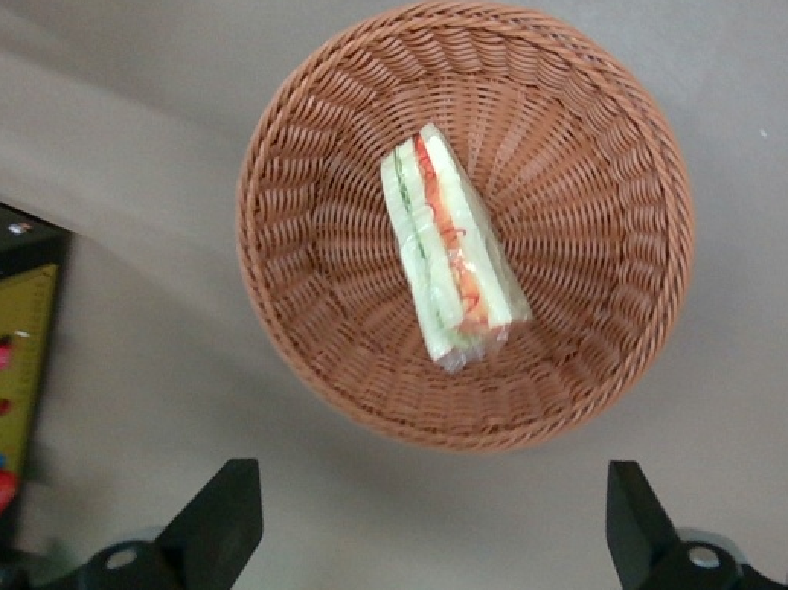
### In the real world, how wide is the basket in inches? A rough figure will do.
About 11in

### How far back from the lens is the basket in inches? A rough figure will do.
About 15in

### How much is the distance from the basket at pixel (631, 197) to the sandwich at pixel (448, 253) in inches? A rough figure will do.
About 5in

